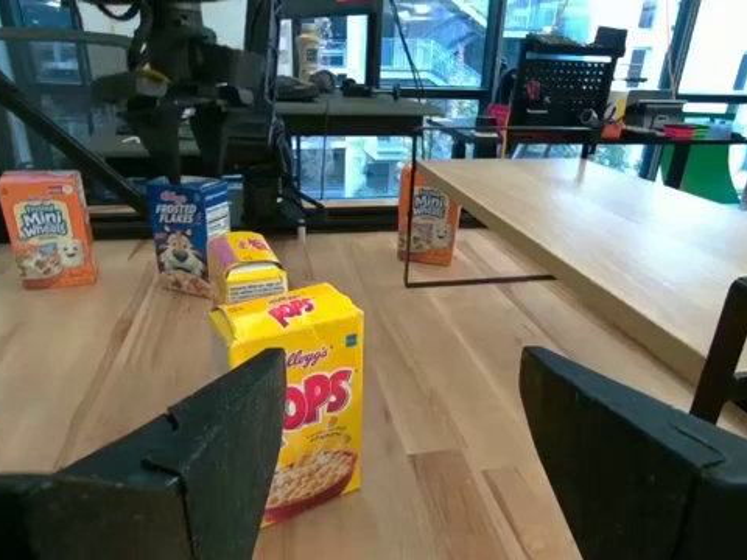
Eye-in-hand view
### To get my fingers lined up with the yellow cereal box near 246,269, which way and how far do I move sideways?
3.2 inches to the left

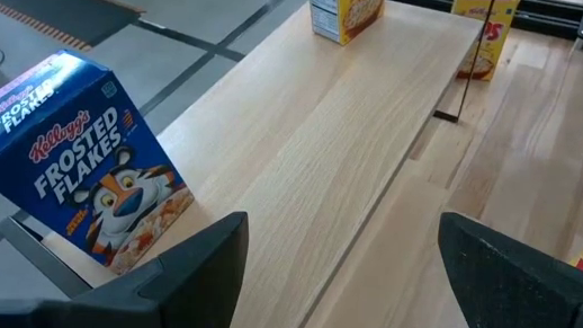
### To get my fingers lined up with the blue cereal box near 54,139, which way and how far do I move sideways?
5.2 inches to the left

